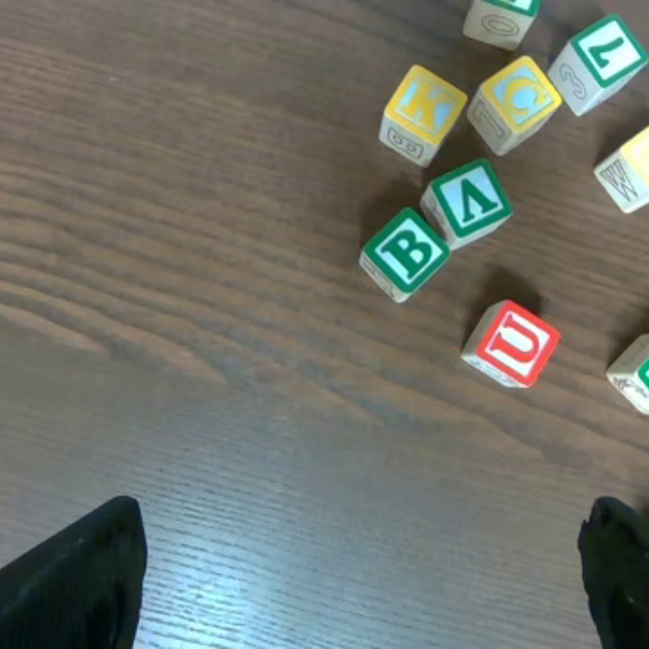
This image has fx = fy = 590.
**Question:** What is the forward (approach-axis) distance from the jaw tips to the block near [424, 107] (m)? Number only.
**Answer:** 0.219

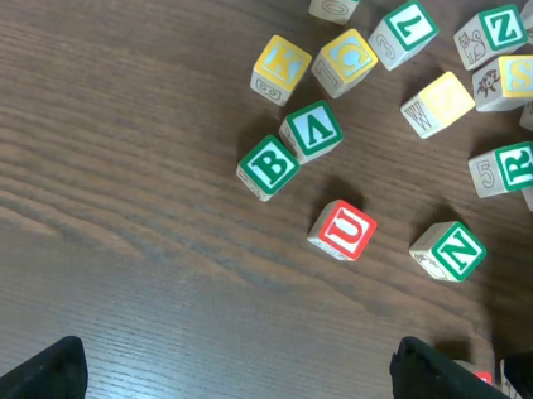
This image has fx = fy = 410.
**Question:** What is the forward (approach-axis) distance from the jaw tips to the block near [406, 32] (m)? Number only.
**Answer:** 0.237

